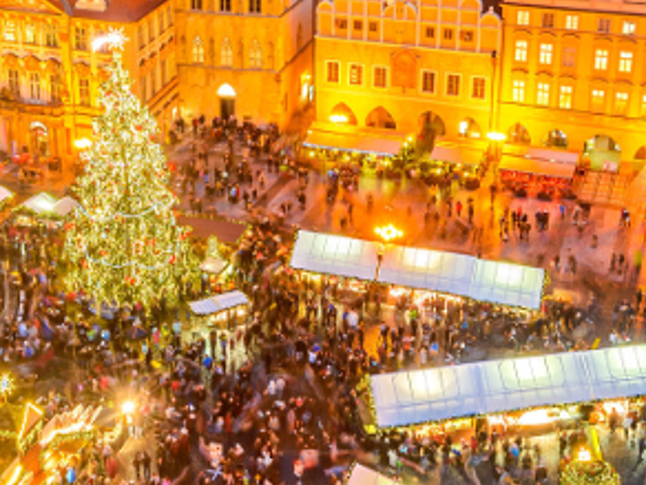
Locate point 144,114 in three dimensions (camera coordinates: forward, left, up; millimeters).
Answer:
(48887, 6406, 4609)

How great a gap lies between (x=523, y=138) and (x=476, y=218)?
10.0m

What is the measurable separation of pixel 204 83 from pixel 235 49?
3139 mm

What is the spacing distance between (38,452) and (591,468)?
17221mm

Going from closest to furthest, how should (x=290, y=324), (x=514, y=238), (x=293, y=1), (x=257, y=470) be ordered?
(x=257, y=470) → (x=290, y=324) → (x=514, y=238) → (x=293, y=1)

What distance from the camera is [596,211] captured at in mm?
66389

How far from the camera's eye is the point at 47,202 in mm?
63442

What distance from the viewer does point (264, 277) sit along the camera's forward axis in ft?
186

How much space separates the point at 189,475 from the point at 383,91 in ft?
122

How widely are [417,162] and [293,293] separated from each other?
63.7ft

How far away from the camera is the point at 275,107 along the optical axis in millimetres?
78308

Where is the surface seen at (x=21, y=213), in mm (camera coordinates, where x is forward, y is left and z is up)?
(63304, 14071, 1340)

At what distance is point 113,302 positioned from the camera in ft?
173

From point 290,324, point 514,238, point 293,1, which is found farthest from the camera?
point 293,1

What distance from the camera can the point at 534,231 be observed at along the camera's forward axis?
211ft

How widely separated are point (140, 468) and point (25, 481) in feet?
12.1

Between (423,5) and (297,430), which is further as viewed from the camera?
(423,5)

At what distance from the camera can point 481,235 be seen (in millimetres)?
63640

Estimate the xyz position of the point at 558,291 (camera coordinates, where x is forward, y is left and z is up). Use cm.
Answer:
(5675, -978, -202)

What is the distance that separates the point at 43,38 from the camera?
7232 cm

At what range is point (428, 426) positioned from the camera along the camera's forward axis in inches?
1731

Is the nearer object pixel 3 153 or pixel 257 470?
pixel 257 470

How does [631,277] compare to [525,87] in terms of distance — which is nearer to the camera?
[631,277]
